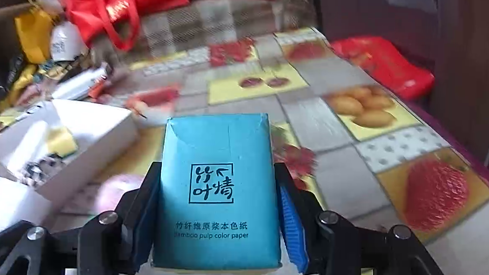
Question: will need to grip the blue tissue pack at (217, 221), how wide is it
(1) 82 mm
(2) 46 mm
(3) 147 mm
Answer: (2) 46 mm

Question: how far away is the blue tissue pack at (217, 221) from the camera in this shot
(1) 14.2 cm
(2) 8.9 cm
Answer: (2) 8.9 cm

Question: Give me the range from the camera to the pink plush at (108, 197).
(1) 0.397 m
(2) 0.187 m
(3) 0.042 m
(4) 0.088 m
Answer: (2) 0.187 m

